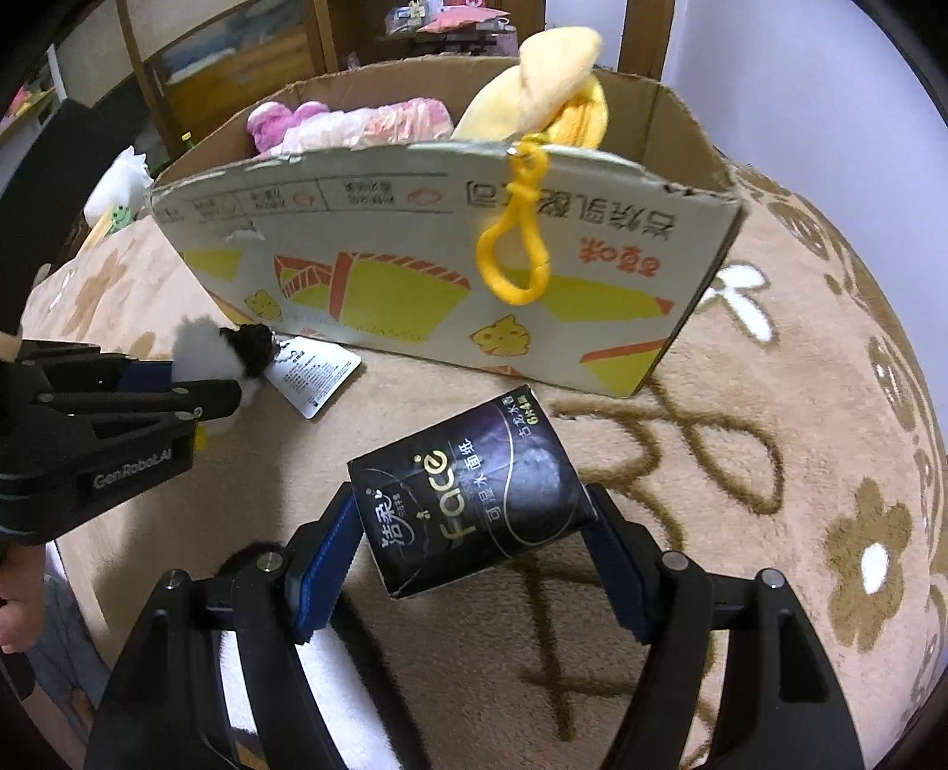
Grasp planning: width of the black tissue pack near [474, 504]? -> 4.4 cm, roughly.
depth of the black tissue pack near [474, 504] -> Roughly 9.7 cm from the viewpoint.
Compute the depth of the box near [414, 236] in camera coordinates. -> The depth is 10.5 cm.
